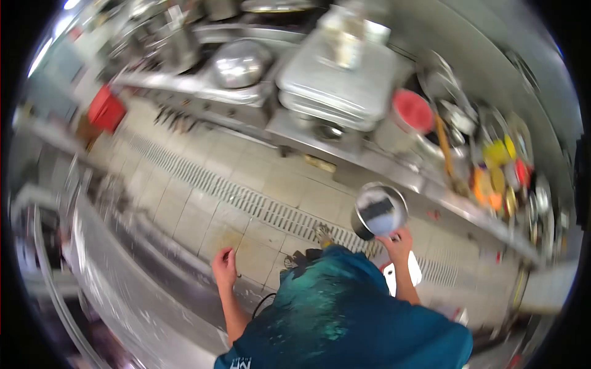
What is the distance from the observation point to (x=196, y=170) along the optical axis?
59.85 inches

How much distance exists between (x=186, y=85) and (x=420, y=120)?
3.426 ft

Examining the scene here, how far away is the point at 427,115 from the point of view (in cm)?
52.9

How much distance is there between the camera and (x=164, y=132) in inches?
60.72

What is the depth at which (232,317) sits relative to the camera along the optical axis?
38.7 cm

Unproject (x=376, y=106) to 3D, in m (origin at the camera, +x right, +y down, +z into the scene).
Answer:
(0.244, -0.240, 0.530)

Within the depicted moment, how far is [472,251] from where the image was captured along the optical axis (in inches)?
47.48

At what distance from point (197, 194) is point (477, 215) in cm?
195.6

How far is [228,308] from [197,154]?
1.479 m

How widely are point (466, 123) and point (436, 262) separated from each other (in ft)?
4.351

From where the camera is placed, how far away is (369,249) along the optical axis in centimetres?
134.4

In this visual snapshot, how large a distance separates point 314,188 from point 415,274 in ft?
3.211

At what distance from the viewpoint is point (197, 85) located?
0.726 metres

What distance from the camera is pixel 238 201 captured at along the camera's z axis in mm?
1451

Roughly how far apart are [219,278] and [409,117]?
74.7 centimetres

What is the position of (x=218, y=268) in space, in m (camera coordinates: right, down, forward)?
(-0.216, 0.230, 0.438)

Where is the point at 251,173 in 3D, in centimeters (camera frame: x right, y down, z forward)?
(-38.2, -6.7, 148.1)

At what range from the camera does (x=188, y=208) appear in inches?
57.39
